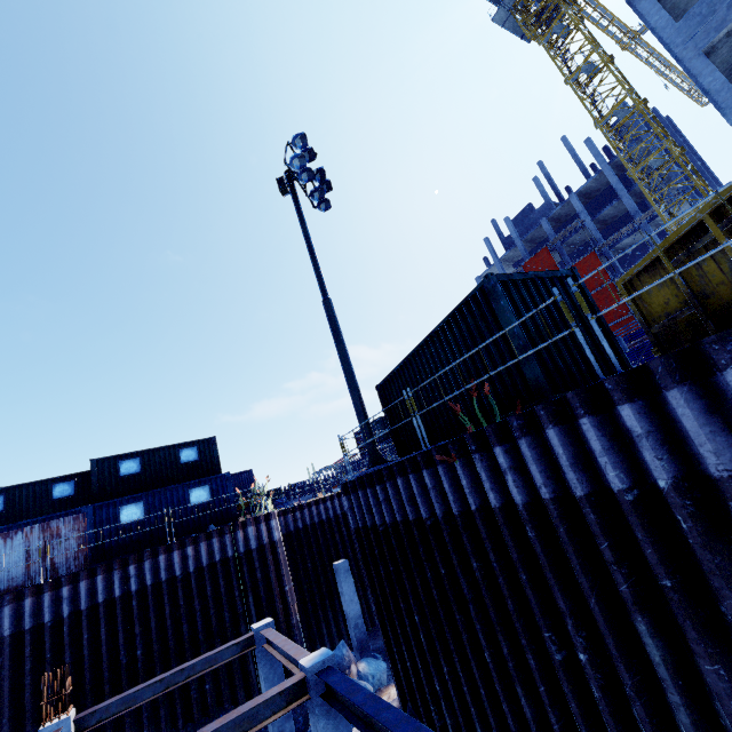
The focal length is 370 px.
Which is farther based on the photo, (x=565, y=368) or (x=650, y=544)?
(x=565, y=368)

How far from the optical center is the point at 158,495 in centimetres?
1747

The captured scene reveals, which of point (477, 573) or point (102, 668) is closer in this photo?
point (477, 573)

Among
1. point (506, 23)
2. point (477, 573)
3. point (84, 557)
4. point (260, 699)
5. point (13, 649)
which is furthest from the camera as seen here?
point (506, 23)

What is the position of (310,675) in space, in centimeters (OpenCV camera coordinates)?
(-109, 606, 716)

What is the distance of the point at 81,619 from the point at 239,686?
6261 millimetres

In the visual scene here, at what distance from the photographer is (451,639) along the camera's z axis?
718 cm

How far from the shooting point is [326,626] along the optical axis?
19.8 metres

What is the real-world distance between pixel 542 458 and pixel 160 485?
67.5 feet

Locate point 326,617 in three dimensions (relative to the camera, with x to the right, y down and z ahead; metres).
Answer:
(-2.15, 13.69, 19.95)

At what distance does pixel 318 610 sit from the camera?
65.1 feet

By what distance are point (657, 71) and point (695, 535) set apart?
8627 centimetres

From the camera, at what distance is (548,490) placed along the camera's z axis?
5129 millimetres

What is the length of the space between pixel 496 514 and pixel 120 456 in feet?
67.4

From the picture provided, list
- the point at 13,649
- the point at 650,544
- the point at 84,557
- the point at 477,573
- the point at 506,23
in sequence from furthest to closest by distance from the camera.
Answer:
the point at 506,23 → the point at 84,557 → the point at 13,649 → the point at 477,573 → the point at 650,544

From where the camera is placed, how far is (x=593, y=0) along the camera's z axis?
152 ft

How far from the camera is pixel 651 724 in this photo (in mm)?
4301

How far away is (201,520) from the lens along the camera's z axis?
17.8m

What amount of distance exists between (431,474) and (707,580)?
13.7 ft

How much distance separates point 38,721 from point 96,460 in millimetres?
10391

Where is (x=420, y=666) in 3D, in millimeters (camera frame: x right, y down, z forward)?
(1210, 6684, 8148)

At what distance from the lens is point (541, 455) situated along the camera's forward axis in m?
5.25
